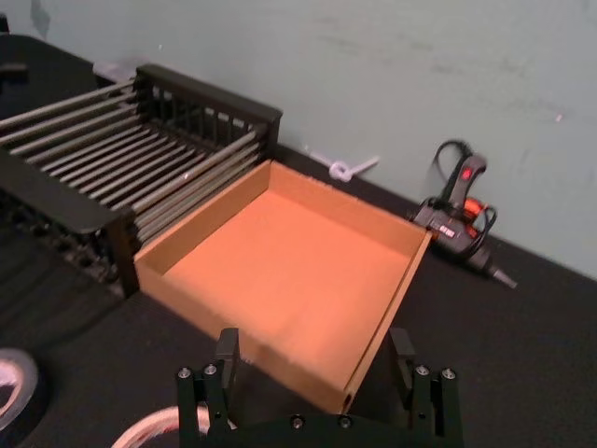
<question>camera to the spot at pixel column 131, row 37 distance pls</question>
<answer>approximately 60.2 centimetres</answer>
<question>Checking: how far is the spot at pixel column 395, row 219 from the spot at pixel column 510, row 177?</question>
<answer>approximately 13.8 centimetres</answer>
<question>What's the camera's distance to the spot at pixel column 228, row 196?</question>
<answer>approximately 37.7 centimetres</answer>
